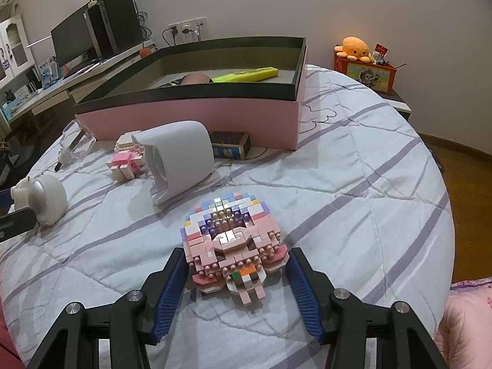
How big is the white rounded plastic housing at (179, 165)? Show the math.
True size ≈ 4.8 cm
Opposite edges: (166, 124), (187, 189)
Apparent size = √((187 − 166)² + (189 − 124)²) = 68 px
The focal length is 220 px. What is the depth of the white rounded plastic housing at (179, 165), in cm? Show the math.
Distance from the camera = focal length × true size ÷ apparent size = 220 × 4.8 ÷ 68 = 15.5 cm
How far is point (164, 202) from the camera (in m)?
0.156
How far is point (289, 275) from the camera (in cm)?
10.3
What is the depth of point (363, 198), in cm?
13.3
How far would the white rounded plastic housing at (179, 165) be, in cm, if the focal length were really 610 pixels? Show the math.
Distance from the camera = focal length × true size ÷ apparent size = 610 × 4.8 ÷ 68 = 43.1 cm
